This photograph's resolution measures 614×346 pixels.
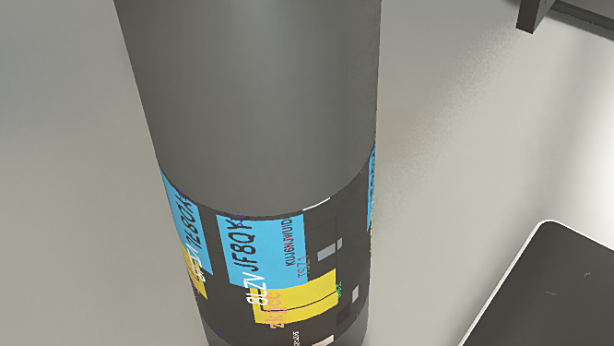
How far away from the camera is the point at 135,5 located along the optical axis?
0.26 meters

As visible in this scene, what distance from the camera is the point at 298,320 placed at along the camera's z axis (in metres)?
0.37

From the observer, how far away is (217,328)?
1.314 ft

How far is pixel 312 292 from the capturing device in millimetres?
358

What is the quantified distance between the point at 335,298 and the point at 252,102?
139mm

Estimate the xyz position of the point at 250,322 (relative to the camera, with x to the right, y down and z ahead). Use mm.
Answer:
(-25, 66, 375)

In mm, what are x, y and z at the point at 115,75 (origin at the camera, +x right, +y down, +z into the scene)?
(-130, -66, 573)

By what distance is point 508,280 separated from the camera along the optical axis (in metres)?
0.46

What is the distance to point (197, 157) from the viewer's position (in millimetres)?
289

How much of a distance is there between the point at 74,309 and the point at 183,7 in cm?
26.8

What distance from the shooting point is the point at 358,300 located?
0.40 meters

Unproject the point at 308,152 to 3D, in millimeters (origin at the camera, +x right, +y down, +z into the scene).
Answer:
(0, -7, 286)

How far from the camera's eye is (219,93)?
0.26 m

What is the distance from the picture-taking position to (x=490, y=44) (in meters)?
0.58

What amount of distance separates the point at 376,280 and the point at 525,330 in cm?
8.3

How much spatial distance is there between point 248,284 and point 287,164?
8.0 centimetres
